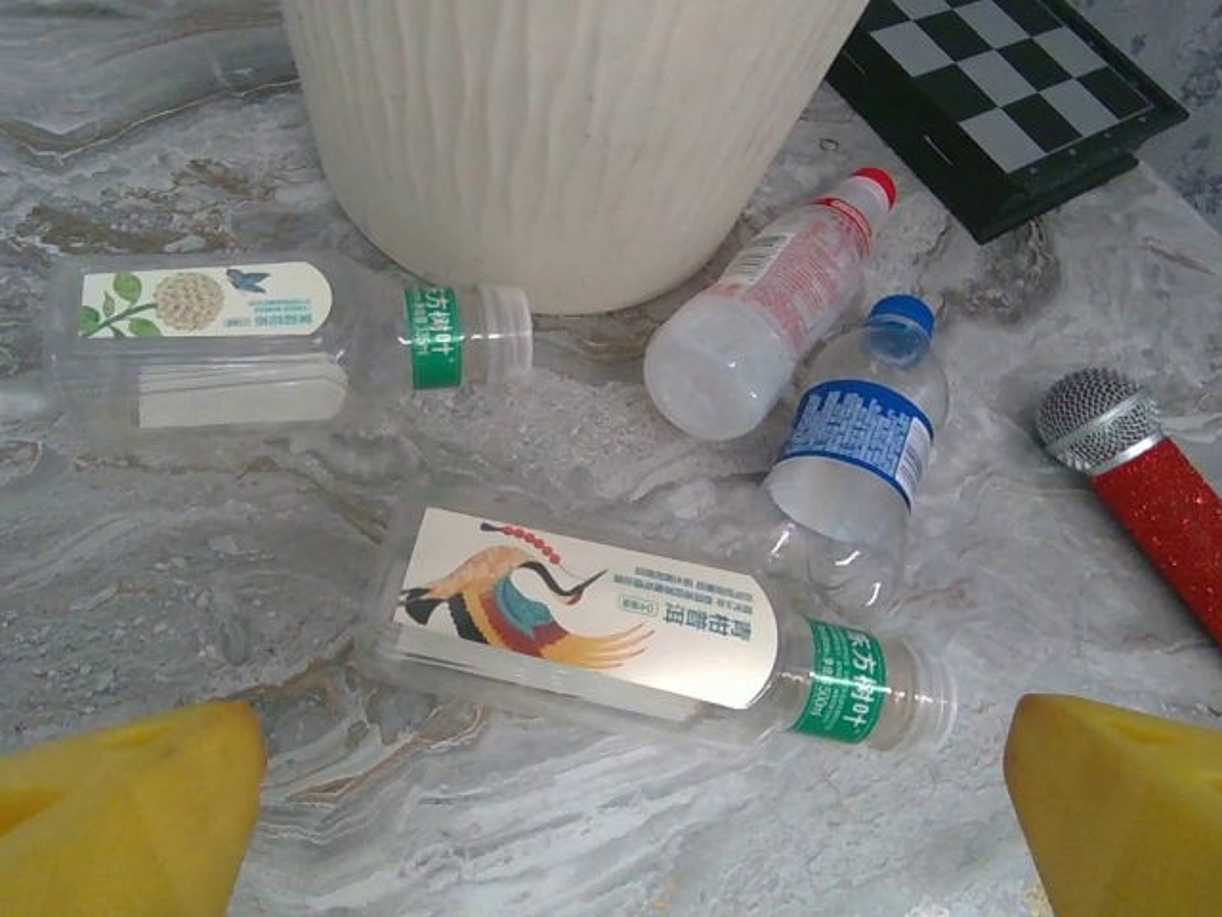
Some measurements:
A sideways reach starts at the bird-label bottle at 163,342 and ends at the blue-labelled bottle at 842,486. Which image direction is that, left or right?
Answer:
Right.
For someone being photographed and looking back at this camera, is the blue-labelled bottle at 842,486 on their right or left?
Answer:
Left.
